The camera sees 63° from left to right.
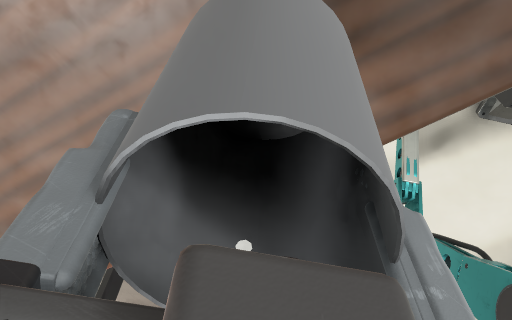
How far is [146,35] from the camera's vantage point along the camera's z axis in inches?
11.47

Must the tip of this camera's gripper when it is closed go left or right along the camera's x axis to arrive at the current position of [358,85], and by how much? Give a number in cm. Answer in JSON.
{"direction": "right", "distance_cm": 3.5}

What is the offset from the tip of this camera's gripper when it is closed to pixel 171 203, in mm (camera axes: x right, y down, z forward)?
(-28, 14, -3)

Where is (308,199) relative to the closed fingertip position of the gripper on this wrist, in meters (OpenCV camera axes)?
(0.025, 0.014, 0.014)

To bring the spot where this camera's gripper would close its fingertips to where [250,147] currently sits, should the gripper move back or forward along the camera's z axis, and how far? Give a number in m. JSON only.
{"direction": "forward", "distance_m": 0.054}

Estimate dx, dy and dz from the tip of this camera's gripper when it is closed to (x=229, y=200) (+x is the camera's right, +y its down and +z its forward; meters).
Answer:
(-0.008, 0.015, 0.019)

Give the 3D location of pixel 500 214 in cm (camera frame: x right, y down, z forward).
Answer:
(77.8, 17.3, 133.9)

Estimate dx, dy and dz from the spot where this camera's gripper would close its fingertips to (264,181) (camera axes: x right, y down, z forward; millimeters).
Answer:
(7, 7, 33)

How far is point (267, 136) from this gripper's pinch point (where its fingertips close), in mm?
62

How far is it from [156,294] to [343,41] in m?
0.108

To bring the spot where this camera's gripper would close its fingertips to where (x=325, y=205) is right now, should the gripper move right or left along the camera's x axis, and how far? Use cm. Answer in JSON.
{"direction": "right", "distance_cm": 3.0}

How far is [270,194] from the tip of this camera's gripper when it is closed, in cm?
3.0

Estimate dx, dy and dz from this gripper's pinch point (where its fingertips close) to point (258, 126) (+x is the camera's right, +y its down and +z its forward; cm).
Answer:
(0.5, -1.9, 5.6)

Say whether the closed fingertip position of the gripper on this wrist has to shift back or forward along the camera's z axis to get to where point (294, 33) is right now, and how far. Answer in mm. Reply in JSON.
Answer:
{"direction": "back", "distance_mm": 30}

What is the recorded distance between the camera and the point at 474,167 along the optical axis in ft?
4.060

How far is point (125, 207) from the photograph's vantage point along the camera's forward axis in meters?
0.126

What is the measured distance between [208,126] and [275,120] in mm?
124

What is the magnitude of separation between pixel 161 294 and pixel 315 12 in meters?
0.111

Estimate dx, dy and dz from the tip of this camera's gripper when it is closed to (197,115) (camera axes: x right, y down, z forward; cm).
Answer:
(-0.9, -1.2, -7.0)

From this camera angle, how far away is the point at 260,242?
16.1 cm
